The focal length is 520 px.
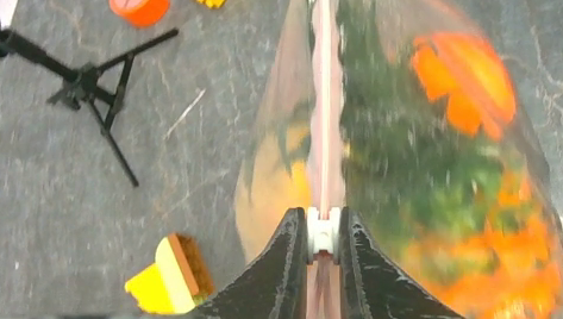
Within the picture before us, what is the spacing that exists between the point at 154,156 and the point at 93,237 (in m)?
0.106

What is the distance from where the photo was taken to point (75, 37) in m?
0.681

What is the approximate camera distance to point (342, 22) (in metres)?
0.169

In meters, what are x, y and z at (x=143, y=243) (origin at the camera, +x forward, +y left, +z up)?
(0.538, 0.138, -0.085)

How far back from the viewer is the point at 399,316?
7.5 centimetres

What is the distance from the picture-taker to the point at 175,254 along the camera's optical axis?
18.88 inches

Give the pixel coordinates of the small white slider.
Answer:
(324, 233)

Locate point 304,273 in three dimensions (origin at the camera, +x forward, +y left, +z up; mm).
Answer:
(95, -4, -21)

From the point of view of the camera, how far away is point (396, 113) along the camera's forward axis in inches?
7.24

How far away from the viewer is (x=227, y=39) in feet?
1.897

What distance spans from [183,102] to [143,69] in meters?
0.079

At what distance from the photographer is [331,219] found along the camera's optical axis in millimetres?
129

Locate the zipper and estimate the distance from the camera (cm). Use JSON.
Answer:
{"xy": [327, 81], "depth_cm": 15.6}

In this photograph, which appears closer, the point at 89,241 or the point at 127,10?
the point at 89,241

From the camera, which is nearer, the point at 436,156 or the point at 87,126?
the point at 436,156

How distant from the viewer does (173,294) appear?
0.468m

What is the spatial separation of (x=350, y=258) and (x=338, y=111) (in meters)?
0.067

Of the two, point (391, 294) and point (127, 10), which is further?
point (127, 10)

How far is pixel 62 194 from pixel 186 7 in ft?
0.843
